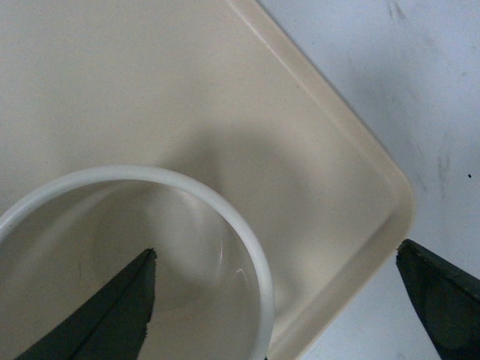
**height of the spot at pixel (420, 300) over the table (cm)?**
10.5

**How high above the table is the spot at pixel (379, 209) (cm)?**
0.0

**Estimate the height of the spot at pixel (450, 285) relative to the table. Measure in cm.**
11.8

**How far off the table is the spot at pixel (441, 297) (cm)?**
11.4

